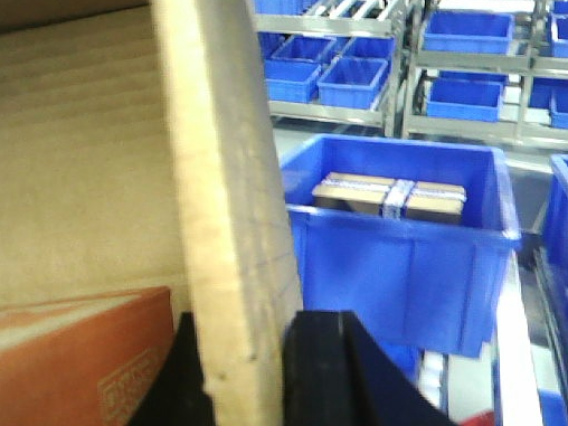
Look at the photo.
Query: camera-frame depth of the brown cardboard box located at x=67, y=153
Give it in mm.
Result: approximately 274 mm
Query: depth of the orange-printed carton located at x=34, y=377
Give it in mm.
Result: approximately 135 mm
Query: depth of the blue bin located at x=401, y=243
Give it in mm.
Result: approximately 646 mm
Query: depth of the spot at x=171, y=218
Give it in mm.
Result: approximately 268 mm
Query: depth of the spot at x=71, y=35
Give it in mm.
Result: approximately 267 mm
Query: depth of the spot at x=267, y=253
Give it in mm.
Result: approximately 100 mm
